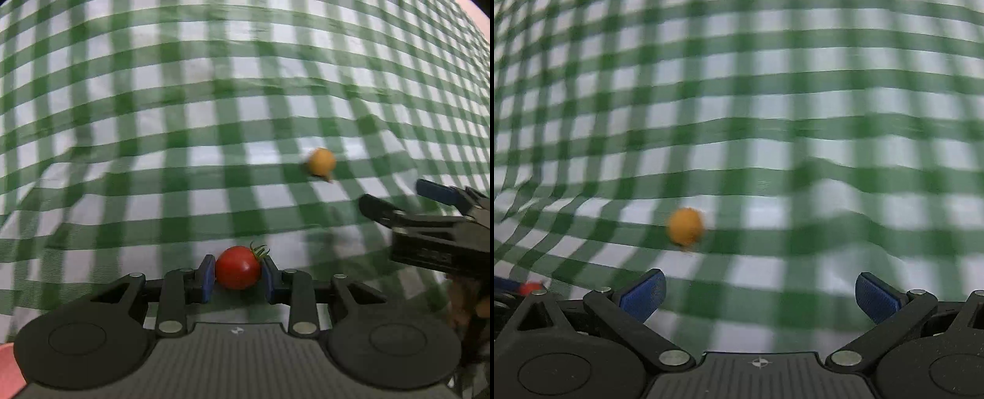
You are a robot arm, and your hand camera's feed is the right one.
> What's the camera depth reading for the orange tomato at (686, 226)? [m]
0.222
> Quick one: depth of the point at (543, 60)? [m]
0.339
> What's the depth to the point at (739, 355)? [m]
0.058
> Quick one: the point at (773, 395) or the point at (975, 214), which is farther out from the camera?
point at (975, 214)
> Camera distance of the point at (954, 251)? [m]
0.161
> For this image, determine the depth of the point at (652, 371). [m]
0.056
